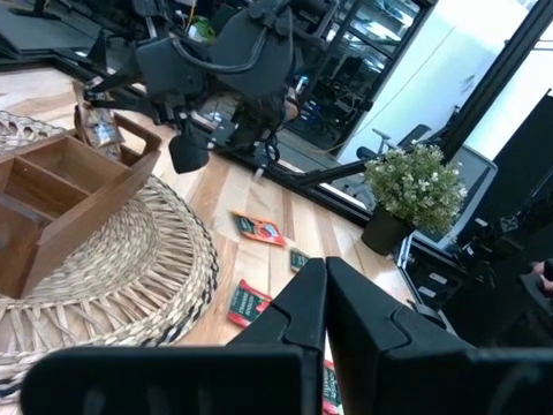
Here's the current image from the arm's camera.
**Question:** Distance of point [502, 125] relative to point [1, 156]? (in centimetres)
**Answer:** 430.9 centimetres

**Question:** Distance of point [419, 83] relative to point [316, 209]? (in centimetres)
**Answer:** 390.1 centimetres

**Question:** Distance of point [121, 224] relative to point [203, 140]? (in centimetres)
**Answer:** 12.2 centimetres

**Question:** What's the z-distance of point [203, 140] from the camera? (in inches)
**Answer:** 16.2 inches

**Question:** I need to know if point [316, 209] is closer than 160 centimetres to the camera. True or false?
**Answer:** true

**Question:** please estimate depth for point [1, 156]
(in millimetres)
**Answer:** 297 millimetres

